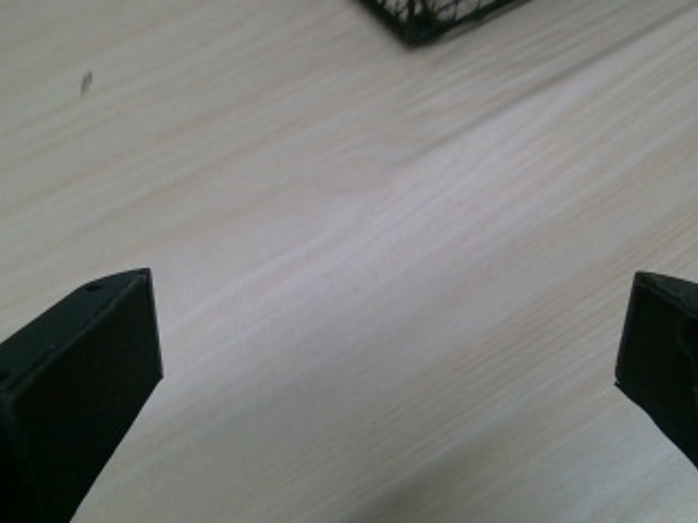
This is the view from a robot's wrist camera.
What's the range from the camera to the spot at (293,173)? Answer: 20.1cm
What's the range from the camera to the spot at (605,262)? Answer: 16.7cm
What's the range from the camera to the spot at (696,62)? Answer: 20.4cm
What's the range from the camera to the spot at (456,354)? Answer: 15.8cm
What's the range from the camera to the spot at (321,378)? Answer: 15.9cm
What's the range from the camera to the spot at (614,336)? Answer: 15.5cm
